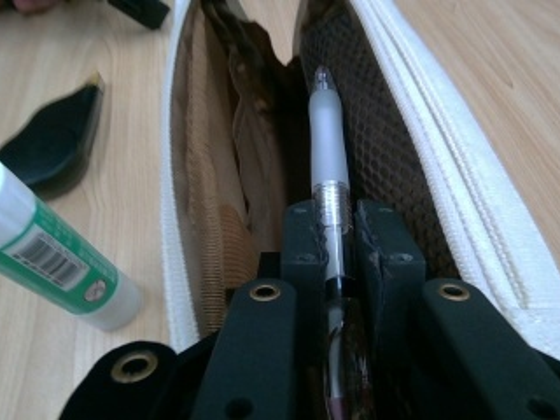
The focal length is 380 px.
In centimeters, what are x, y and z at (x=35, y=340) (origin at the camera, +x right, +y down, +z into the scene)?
(-11.2, 6.0, 18.2)

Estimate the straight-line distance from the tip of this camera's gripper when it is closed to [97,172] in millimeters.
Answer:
178

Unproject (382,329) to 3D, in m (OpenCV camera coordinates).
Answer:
(0.021, 0.025, 0.078)

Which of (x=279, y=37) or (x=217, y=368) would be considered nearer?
(x=217, y=368)

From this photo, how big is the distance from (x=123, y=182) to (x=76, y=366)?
101 mm

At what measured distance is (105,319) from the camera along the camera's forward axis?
6.61 inches

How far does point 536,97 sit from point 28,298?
12.41 inches

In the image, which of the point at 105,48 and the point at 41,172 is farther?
the point at 105,48

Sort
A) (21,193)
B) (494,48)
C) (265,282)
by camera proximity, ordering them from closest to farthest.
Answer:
(265,282), (21,193), (494,48)

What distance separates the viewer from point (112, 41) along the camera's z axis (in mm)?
307

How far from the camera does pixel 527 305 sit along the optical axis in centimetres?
7.5

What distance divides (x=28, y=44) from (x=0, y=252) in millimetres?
274

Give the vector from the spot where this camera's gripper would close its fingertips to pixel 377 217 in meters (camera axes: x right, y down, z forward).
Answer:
(0.007, -0.007, -0.021)

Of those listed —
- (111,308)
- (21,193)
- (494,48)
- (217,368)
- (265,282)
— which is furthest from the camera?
(494,48)

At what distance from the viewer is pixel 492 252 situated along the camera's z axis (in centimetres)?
9.0

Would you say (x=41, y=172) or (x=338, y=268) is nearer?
(x=338, y=268)

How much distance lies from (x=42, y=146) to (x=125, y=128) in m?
0.047

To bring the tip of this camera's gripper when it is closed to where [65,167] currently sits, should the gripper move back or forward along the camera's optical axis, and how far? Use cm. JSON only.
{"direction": "forward", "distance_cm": 10.6}

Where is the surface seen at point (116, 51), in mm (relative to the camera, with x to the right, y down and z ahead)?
(-125, -122, 299)

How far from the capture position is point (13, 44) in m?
0.316

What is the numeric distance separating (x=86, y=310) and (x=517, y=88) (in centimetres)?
27.7

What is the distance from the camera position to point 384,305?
76 mm

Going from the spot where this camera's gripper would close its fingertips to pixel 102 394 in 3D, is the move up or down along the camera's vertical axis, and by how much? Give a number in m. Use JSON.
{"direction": "down", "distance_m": 0.017}

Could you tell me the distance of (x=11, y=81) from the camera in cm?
29.0

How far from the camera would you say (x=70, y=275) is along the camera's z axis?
138mm

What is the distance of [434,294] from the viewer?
0.068 metres

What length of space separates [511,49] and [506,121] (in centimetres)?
7.5
